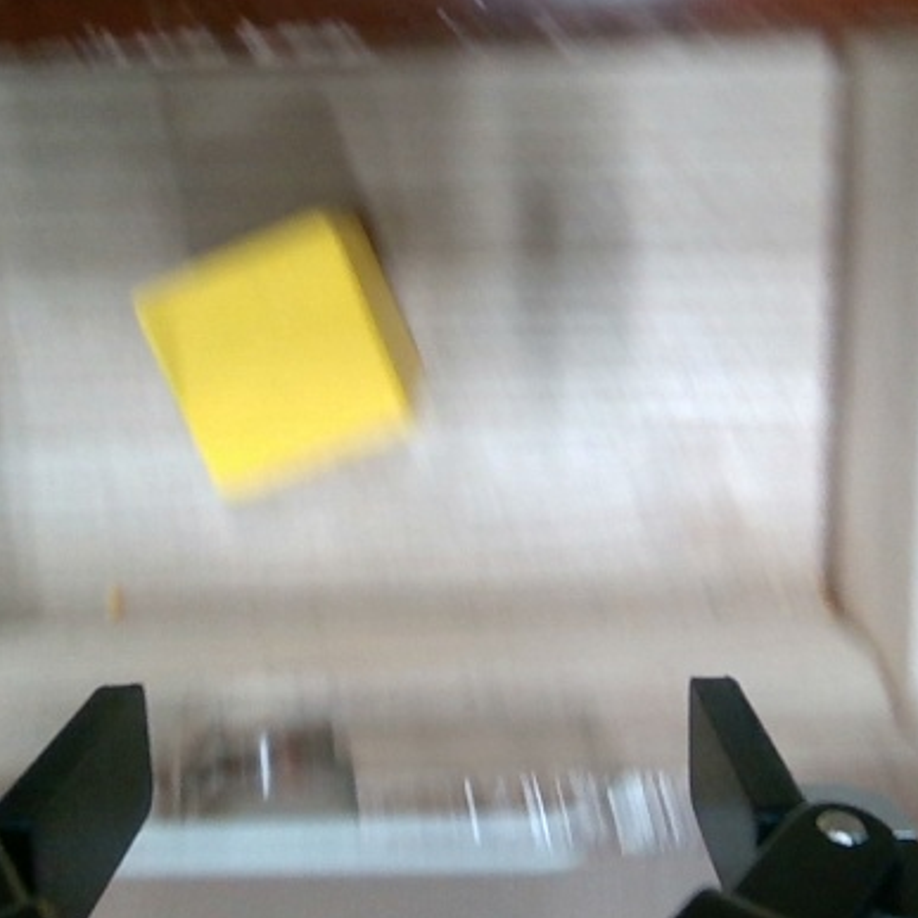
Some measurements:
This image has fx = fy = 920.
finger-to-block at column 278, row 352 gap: 10.0 cm
